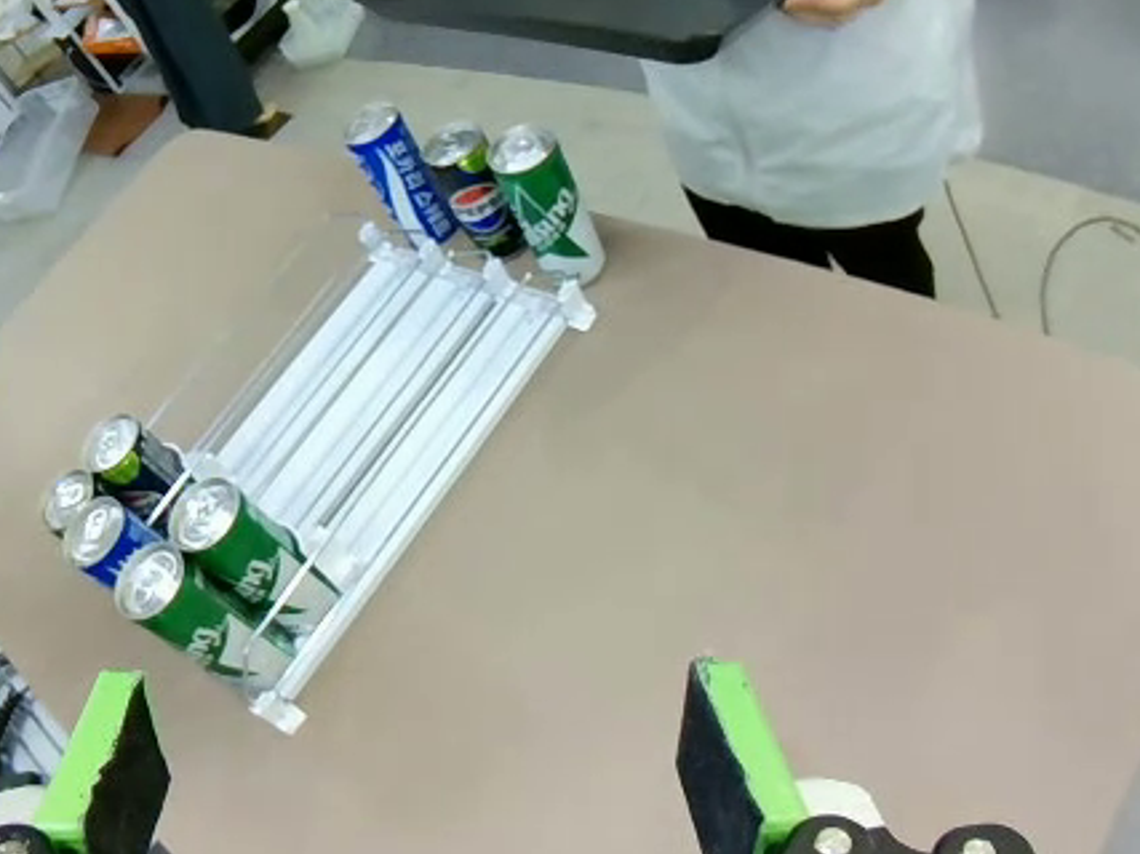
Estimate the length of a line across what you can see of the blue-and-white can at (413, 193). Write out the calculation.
True size ≈ 13.5 cm
Opposite edges: (361, 110), (442, 239)
Apparent size = sqrt((442 - 361)^2 + (239 - 110)^2) = 152 px
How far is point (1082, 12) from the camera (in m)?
1.86
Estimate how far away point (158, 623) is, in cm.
55.5
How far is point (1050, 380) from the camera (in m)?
0.54
